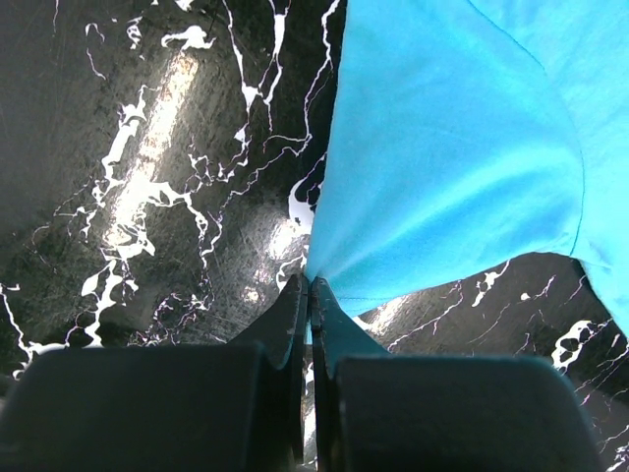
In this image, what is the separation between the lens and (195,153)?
19.5cm

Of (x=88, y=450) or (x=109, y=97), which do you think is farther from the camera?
(x=109, y=97)

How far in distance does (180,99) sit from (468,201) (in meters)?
0.155

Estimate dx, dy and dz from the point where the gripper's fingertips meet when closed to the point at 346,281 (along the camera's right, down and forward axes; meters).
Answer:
(0.017, 0.002, 0.046)

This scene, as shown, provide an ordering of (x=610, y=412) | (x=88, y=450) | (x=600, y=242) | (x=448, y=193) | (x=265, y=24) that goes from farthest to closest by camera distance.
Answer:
(x=610, y=412) > (x=600, y=242) > (x=448, y=193) > (x=265, y=24) > (x=88, y=450)

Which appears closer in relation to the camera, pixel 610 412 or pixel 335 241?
pixel 335 241

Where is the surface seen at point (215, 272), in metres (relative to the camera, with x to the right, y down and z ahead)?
(-0.058, 0.019, 0.221)

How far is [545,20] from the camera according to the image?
0.187 metres

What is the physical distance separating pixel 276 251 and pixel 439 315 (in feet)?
0.381

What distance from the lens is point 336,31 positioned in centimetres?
18.1

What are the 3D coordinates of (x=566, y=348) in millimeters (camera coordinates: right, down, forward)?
(181, 79, 274)

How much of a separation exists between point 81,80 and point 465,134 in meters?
0.188

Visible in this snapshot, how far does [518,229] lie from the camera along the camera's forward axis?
215mm

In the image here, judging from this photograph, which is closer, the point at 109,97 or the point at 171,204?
the point at 109,97

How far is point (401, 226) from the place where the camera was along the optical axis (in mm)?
197

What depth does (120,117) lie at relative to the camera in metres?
0.184

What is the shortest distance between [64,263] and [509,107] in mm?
251

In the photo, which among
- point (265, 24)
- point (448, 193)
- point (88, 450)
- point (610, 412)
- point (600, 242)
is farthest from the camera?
point (610, 412)

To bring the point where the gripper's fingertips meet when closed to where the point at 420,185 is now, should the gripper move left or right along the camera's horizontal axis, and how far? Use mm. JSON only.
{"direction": "right", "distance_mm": 55}

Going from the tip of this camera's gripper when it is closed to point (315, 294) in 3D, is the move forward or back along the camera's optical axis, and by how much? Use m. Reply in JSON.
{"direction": "back", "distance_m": 0.026}

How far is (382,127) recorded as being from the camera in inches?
7.50

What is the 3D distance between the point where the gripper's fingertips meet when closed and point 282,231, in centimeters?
7.3

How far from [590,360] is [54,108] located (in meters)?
0.376

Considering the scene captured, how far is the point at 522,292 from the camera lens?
251 mm

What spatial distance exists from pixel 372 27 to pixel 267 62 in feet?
0.172

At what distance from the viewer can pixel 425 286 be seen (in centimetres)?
21.4

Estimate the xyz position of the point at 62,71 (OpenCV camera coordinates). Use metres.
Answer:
(-0.117, -0.077, 0.174)
